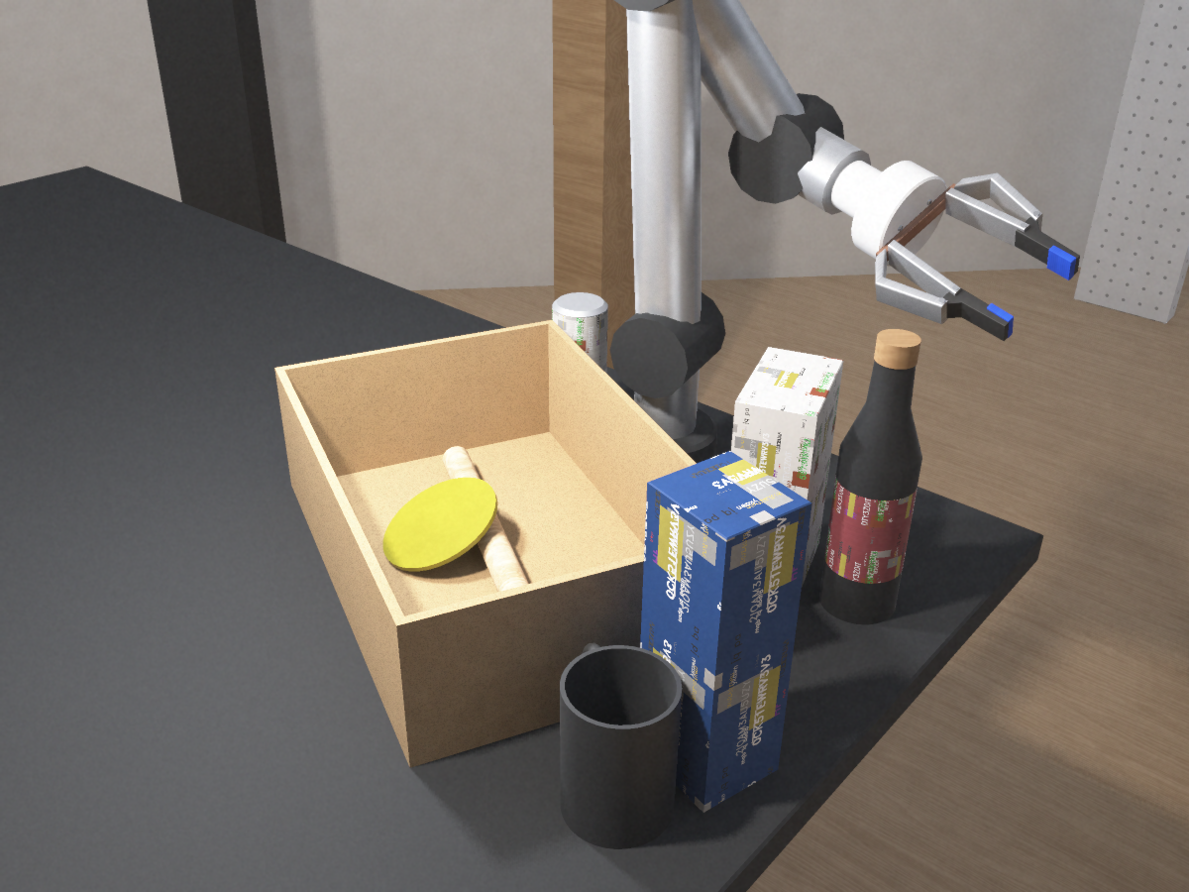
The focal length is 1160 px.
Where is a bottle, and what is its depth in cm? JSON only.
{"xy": [875, 491], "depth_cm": 84.0}
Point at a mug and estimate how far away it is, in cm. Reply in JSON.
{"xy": [614, 760], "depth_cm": 67.4}
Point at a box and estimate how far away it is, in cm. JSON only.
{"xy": [724, 614], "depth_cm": 65.8}
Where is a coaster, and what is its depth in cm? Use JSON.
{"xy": [440, 524], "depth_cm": 96.3}
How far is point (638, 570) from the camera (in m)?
0.769
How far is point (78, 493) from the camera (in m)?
1.049
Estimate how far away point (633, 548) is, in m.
0.980
